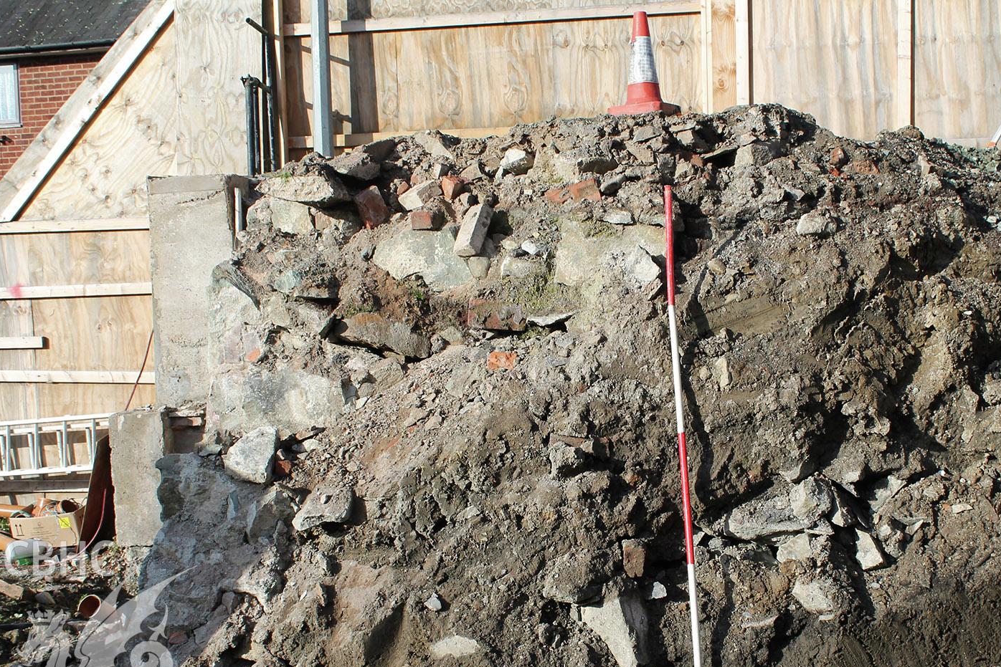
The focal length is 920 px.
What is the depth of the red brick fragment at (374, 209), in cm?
527.3
